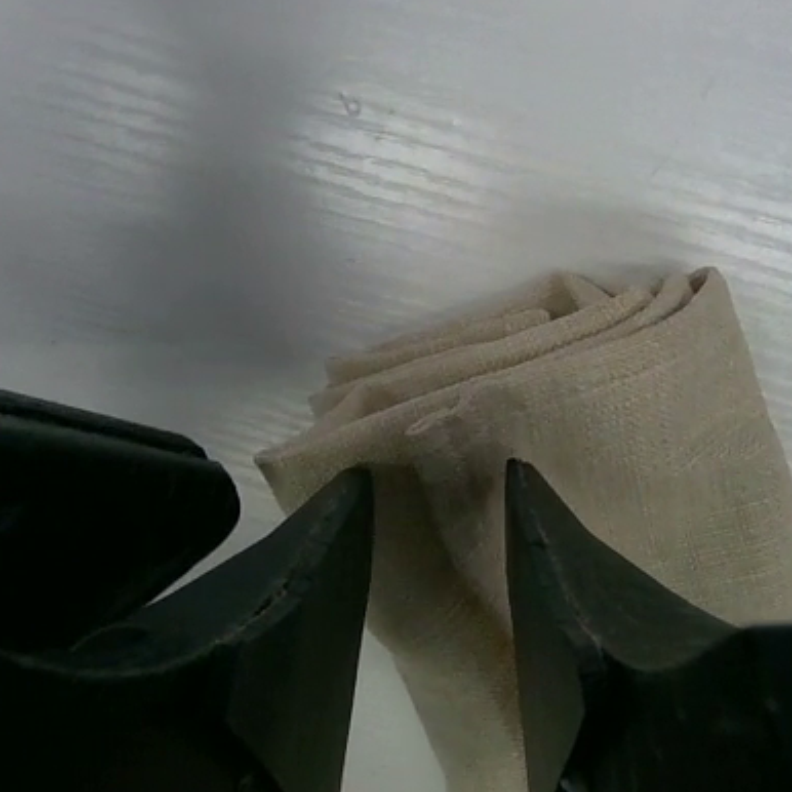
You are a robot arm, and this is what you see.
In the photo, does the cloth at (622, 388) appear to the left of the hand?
No
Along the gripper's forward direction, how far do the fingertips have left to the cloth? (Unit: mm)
Roughly 21 mm
